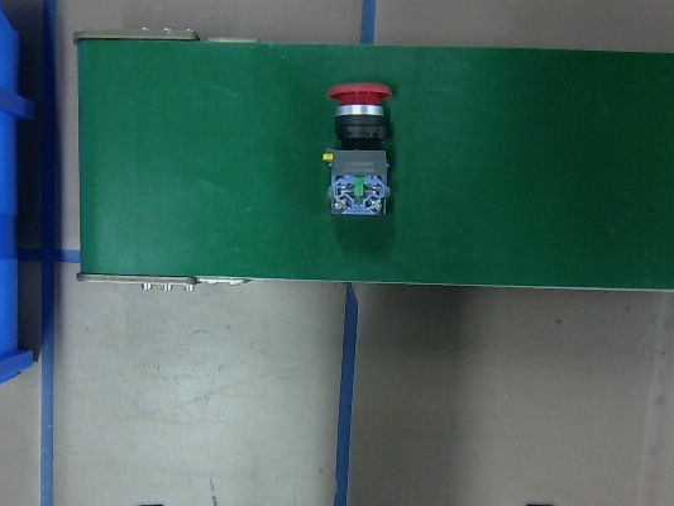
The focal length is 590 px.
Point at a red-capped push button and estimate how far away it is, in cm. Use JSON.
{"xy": [355, 94], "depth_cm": 37.1}
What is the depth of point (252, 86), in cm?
37.7
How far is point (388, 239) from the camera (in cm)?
38.5
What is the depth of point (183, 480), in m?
0.477
